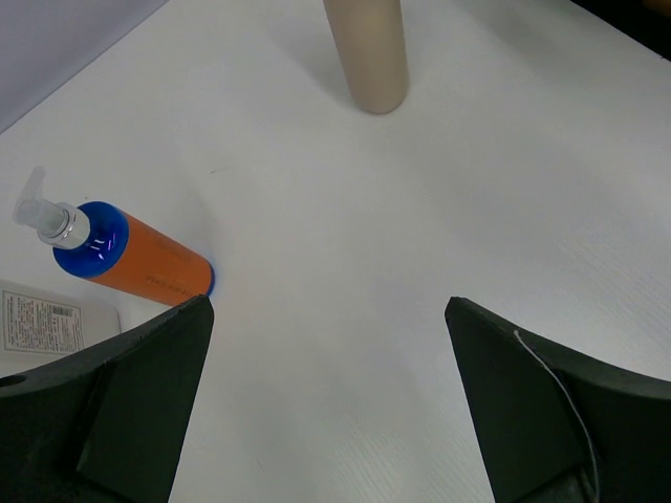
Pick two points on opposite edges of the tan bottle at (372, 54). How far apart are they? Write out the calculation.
Real size: about 5.8 cm
Edge pixels: (339, 58), (405, 51)
Size in pixels = sqrt((405 - 339)^2 + (58 - 51)^2) = 66 px
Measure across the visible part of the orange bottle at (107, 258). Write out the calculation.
Real size: about 5.2 cm
Edge pixels: (95, 282), (130, 216)
Size in pixels = sqrt((130 - 95)^2 + (282 - 216)^2) = 75 px
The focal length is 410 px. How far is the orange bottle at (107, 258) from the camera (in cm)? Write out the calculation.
Depth = focal length * real size / size in pixels = 410 * 5.2 / 75 = 28.4 cm
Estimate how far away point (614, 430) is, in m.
0.06
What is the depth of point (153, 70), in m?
0.51
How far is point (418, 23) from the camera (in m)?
0.44
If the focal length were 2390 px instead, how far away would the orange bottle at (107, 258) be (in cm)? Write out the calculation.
Depth = focal length * real size / size in pixels = 2390 * 5.2 / 75 = 165.7 cm
